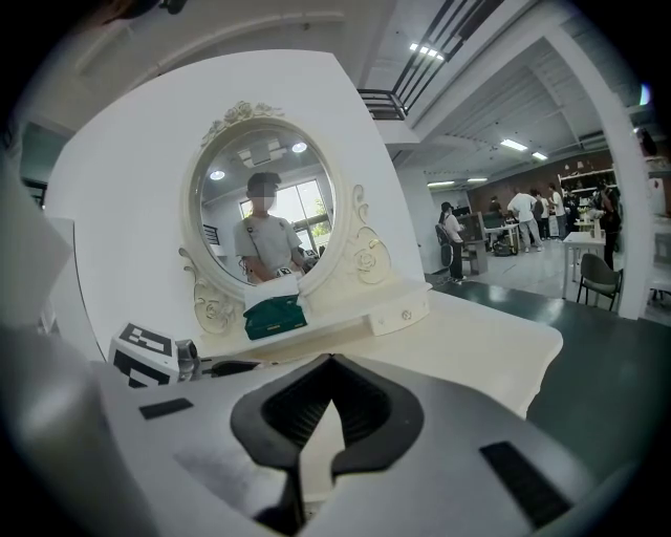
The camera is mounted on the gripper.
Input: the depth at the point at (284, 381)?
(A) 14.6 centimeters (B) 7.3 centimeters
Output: B
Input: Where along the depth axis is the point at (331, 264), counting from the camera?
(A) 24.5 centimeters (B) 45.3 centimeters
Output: B
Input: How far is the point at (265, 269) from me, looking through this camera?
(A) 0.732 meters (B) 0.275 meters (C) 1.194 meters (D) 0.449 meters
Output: D
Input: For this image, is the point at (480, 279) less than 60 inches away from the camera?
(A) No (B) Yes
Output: A
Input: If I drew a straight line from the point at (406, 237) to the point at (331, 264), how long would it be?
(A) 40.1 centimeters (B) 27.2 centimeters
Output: B
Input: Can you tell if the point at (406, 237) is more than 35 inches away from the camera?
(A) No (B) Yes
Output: A
